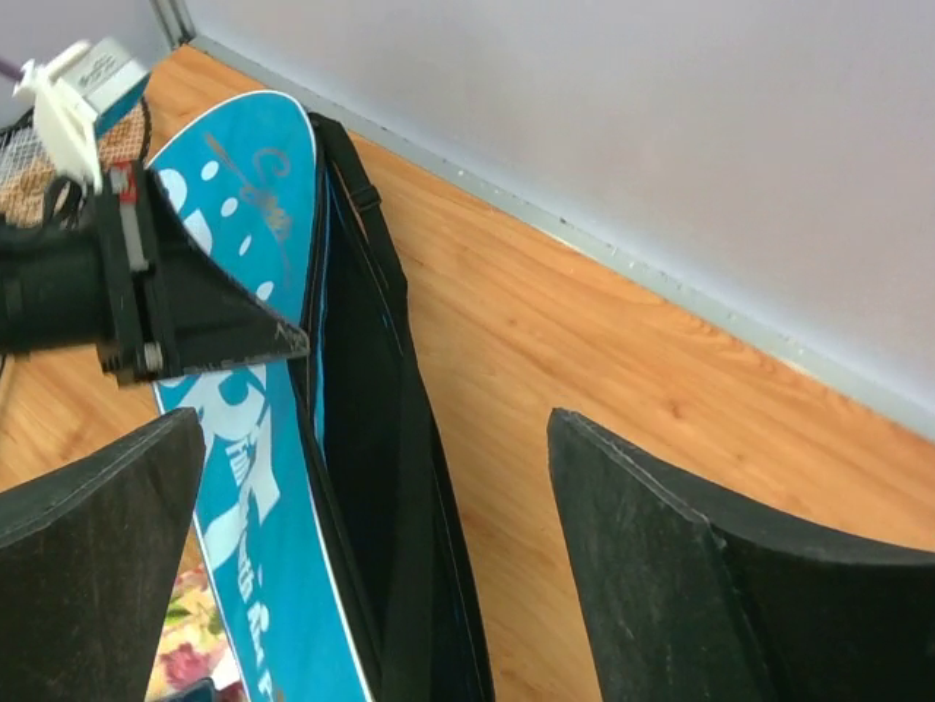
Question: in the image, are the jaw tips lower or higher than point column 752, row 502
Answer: Higher

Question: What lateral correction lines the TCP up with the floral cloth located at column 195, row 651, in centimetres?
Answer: 12.5 cm to the left

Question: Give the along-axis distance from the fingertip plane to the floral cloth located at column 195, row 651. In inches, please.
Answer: About 1.4 in

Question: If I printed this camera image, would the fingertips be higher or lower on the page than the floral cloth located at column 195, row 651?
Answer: Higher

